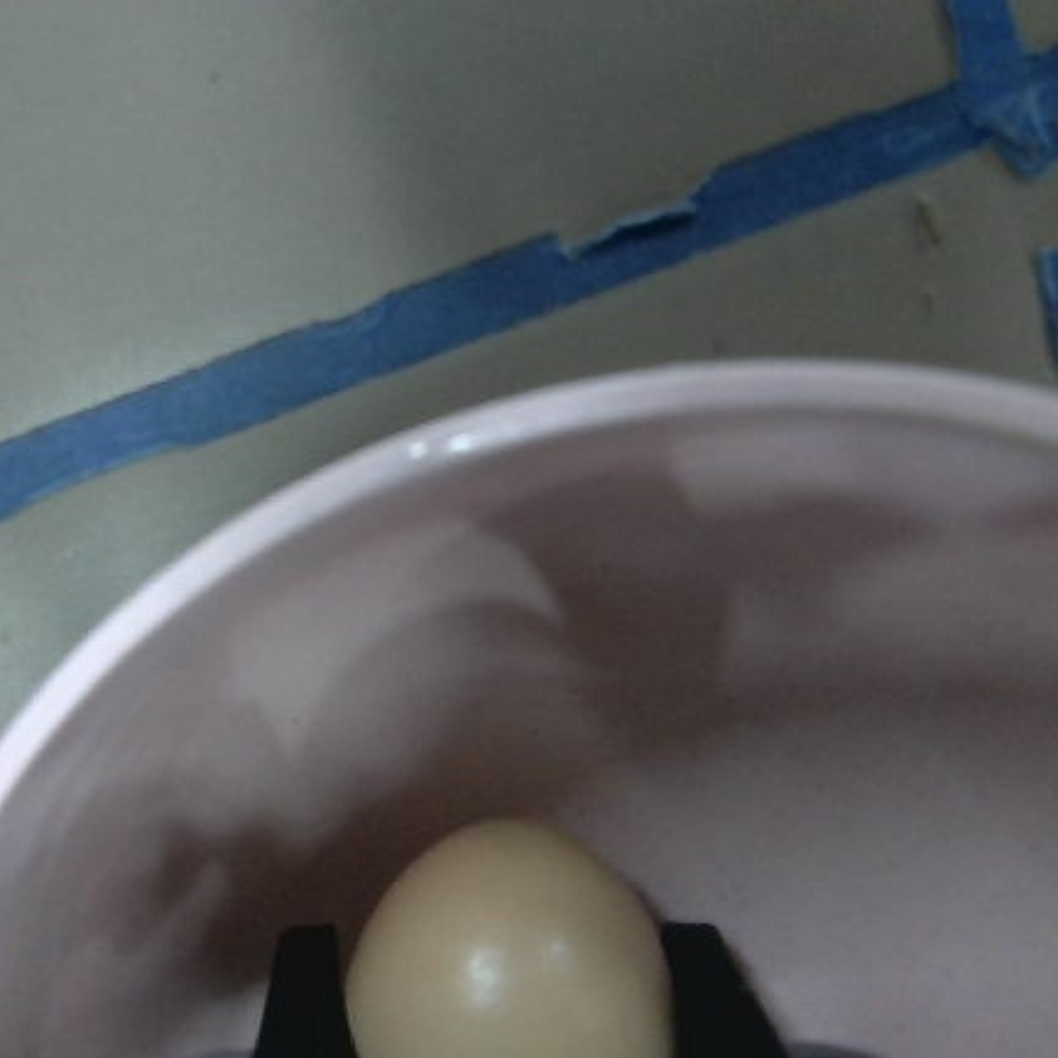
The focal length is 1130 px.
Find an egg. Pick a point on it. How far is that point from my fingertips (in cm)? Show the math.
Where the fingertips would meet: at (496, 998), depth ≈ 16.0 cm
Egg: at (508, 973), depth ≈ 12.8 cm
Ahead = object depth - fingertip depth = 12.8 - 16.0 = -3.2 cm
Right of the fingertips ≈ -0.1 cm
Down from the fingertips ≈ -1.5 cm
Distance = sqrt(ahead^2 + right^2 + down^2) = sqrt((-3.2)^2 + (-0.1)^2 + (-1.5)^2) = 3.5 cm
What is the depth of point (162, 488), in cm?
15.6
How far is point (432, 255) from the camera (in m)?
0.153
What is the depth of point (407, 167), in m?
0.151
